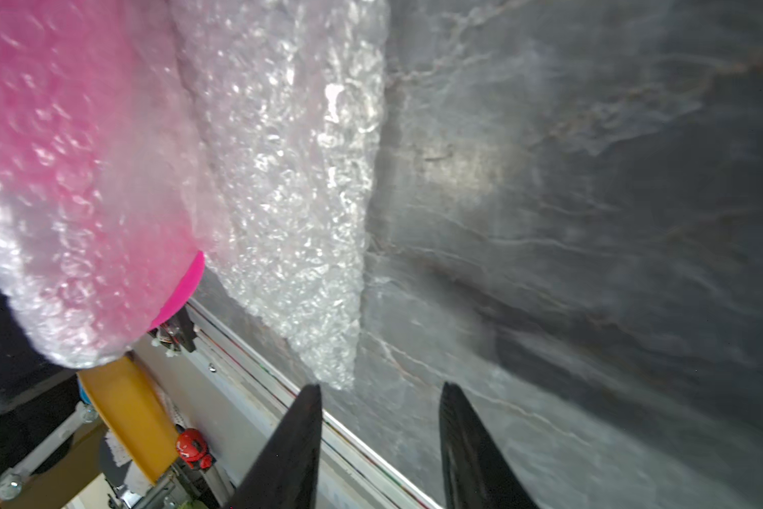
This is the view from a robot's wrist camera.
The gap between the jaw tips and the hot pink plastic goblet at [46, 116] is about 113 mm.
